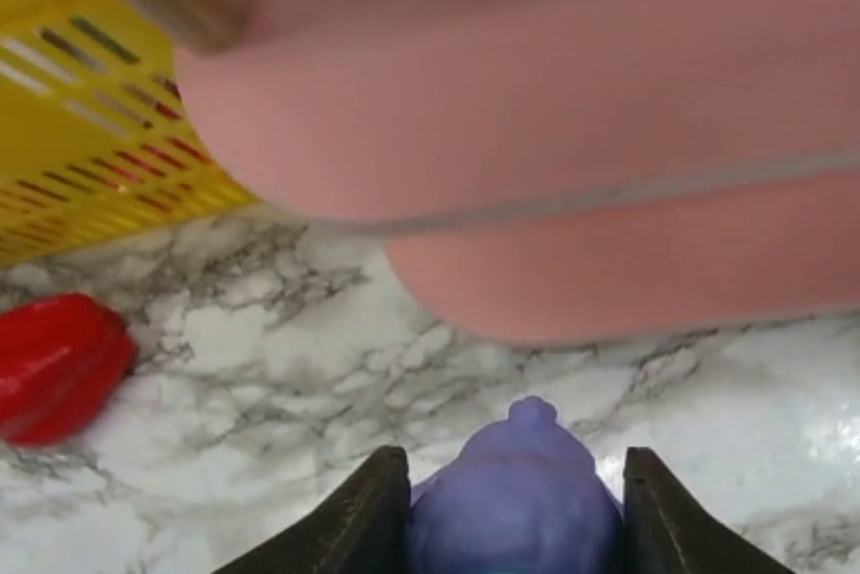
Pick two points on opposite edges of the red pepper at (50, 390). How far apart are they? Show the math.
True span ≈ 7.8 cm
Endpoints: (17, 310), (69, 435)
Apparent span = √((69 - 17)² + (435 - 310)²) = 135 px
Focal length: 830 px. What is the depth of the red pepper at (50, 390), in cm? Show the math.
Depth = focal length · true span / apparent span = 830 · 7.8 / 135 = 48.0 cm
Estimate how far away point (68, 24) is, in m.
0.30
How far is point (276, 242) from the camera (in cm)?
50.2
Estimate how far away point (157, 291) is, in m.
0.52
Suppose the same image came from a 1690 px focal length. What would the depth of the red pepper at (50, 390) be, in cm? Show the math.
Depth = focal length · true span / apparent span = 1690 · 7.8 / 135 = 97.6 cm
